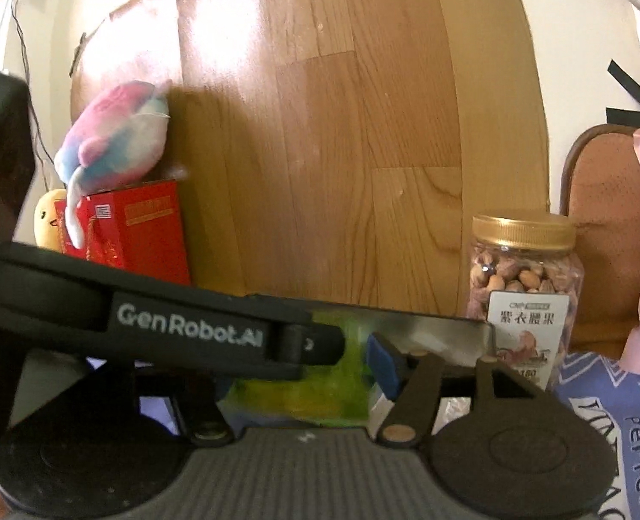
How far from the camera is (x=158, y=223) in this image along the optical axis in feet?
1.111

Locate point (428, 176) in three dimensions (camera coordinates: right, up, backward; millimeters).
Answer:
(101, 78, -278)

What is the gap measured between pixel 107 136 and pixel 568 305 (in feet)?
1.435

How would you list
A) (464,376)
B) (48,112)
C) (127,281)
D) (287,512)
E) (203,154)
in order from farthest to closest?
(48,112) > (203,154) > (464,376) > (127,281) > (287,512)

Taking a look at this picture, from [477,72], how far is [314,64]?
156mm

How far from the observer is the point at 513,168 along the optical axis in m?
0.245

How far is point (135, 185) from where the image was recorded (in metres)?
0.303

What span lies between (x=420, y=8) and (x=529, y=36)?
0.353 ft

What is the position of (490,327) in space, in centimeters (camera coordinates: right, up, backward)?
(11.6, -4.5, -19.1)

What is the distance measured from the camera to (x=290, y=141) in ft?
1.037

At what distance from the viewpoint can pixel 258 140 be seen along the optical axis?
0.330 metres

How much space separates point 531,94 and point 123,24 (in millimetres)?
582

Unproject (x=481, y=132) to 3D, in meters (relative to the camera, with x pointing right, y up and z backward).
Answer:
(0.146, 0.114, -0.244)

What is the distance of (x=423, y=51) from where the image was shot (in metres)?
0.233

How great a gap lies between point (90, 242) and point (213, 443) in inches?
14.46

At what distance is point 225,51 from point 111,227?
0.787 feet

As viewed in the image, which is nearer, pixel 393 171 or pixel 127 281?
pixel 127 281

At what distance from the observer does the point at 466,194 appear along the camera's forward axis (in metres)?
0.271

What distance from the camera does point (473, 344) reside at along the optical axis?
7.72 inches

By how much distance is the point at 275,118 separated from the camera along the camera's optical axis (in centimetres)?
31.2

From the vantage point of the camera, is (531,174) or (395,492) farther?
(531,174)

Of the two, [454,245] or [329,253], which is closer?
[454,245]

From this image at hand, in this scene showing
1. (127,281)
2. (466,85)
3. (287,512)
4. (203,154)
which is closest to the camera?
(287,512)
